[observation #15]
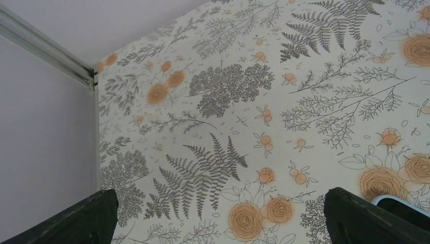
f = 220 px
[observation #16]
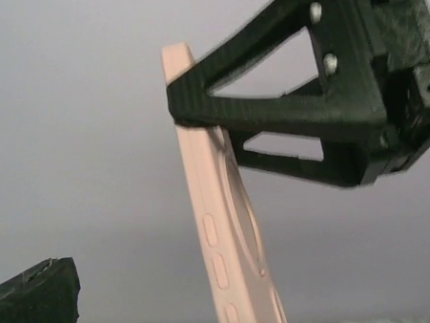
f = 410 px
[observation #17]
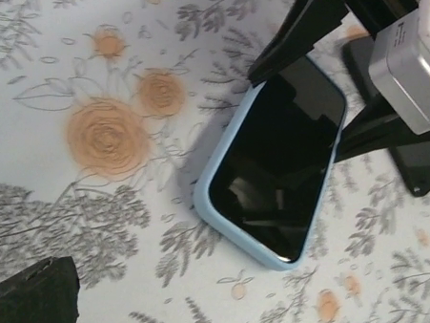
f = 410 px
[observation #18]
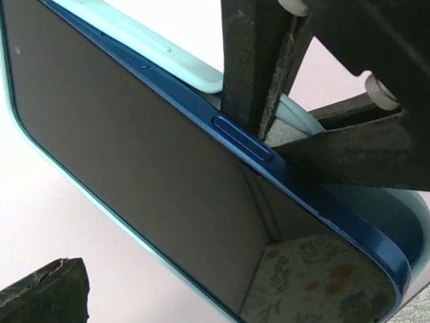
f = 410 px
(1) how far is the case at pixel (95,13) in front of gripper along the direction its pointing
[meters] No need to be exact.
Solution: 0.04 m
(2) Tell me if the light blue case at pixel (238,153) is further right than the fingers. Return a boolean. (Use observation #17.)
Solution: false
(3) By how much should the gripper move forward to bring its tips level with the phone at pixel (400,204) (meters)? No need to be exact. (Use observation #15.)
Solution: 0.08 m
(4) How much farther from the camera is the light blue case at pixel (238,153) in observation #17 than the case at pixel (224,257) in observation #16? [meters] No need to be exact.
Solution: 0.10 m
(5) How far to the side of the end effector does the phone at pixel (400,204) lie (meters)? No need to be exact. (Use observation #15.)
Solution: 0.17 m right
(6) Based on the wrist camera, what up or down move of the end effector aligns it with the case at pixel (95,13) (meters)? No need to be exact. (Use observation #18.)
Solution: 0.05 m up
